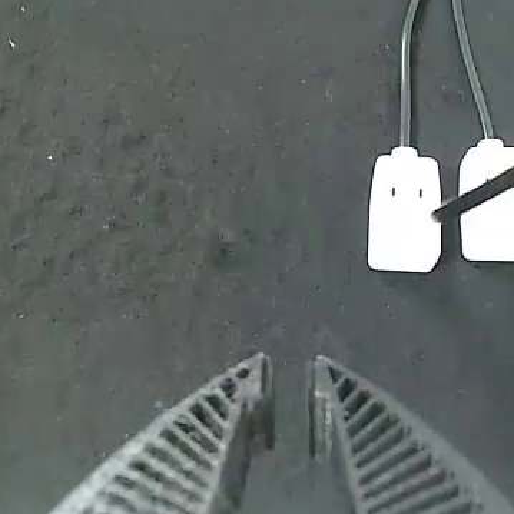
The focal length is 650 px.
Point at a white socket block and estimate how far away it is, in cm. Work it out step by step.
Position in the image: (404, 232)
Opposite edges: (405, 148), (405, 271)
Size in pixels = 271 − 148 = 123 px
Physical size ≈ 5.7 cm
Distance = focal length × physical size / size in pixels = 650 × 5.7 / 123 = 30.1 cm
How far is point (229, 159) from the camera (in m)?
0.302
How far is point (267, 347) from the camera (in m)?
0.277
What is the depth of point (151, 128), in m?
0.304
